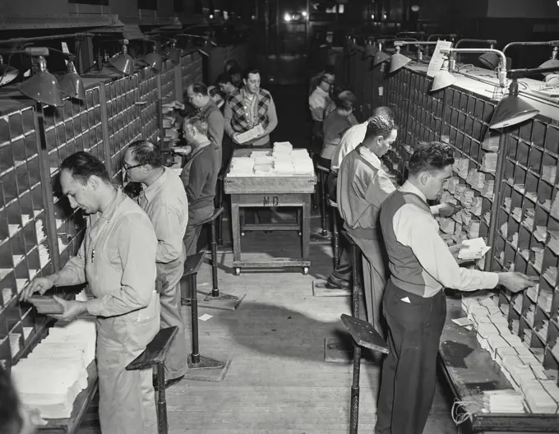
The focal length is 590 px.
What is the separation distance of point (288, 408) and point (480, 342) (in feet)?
5.00

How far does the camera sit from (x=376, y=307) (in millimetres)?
5137

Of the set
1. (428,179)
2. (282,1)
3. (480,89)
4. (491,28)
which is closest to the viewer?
(428,179)

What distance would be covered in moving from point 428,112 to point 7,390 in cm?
574

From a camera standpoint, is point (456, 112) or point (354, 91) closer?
point (456, 112)

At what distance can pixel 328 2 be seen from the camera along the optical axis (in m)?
24.8

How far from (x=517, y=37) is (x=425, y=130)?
206 inches

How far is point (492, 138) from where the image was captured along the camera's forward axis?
4594 millimetres

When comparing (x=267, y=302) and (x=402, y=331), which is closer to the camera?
(x=402, y=331)

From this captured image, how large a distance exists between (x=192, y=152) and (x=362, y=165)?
6.05ft

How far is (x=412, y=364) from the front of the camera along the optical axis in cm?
359

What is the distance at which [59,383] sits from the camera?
10.5 ft

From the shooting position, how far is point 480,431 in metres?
3.29

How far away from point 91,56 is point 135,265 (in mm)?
4305

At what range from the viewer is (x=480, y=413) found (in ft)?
10.7

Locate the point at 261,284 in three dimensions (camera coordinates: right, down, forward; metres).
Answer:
(-0.22, 0.80, 6.87)

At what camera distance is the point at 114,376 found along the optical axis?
11.3 ft

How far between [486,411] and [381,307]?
1825 mm

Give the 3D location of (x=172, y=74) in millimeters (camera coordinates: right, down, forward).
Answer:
(-1752, -2330, 9570)

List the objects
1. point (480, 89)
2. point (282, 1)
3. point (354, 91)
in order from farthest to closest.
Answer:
point (282, 1)
point (354, 91)
point (480, 89)

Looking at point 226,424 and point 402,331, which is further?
point 226,424

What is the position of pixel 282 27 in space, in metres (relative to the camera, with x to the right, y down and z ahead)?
(0.12, -8.22, 25.42)

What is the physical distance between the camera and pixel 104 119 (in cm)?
546
